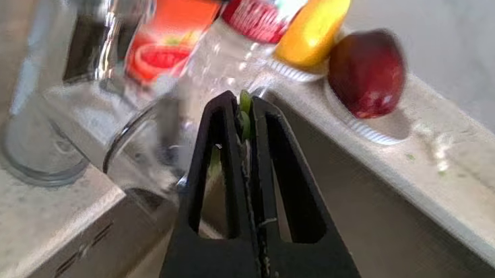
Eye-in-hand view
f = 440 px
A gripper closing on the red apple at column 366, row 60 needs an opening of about 7.6 centimeters.
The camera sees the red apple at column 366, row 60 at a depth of 44.2 centimeters.
